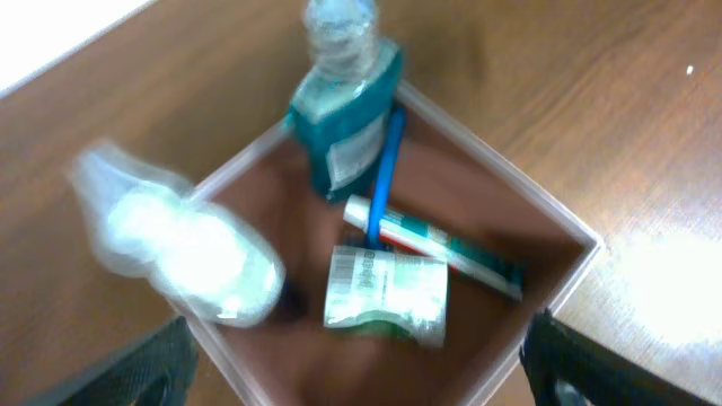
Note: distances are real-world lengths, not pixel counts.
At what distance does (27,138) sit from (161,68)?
0.142m

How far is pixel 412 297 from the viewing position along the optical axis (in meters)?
0.248

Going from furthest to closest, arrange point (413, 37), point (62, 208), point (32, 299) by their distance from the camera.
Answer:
point (413, 37) → point (62, 208) → point (32, 299)

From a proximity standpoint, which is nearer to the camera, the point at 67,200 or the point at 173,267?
the point at 173,267

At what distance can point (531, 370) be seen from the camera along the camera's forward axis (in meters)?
0.092

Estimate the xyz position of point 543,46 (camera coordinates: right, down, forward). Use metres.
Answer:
(0.185, -0.161, 0.371)

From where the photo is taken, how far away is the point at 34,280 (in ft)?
0.982

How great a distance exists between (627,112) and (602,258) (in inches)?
5.88

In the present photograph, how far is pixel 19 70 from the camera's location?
37.2 centimetres

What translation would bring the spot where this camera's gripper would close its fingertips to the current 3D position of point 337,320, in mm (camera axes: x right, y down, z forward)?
(-15, 45, 153)

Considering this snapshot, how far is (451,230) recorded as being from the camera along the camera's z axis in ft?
0.987

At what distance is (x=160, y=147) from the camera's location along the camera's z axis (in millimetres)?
342

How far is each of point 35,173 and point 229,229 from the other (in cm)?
28.6

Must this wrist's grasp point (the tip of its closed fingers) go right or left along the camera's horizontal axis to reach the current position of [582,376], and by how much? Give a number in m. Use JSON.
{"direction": "right", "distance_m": 0.044}

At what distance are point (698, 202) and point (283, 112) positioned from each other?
37.2 centimetres

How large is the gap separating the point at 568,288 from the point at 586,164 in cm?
17.0

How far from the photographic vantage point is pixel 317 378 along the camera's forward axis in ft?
0.861

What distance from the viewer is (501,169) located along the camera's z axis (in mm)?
234

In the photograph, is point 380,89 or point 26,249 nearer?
point 380,89

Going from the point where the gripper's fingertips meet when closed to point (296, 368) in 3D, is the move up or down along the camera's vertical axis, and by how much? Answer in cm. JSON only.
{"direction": "down", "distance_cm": 8.6}

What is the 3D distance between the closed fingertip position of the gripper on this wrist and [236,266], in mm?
108

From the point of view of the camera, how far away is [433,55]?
1.217 ft

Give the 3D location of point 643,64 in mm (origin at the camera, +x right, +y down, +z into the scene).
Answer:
(279, -138, 358)

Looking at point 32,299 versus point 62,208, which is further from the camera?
point 62,208

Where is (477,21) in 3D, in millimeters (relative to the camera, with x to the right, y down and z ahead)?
(123, -193, 386)

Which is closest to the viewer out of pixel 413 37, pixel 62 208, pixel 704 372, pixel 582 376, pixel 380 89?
pixel 582 376

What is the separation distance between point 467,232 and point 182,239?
0.714 ft
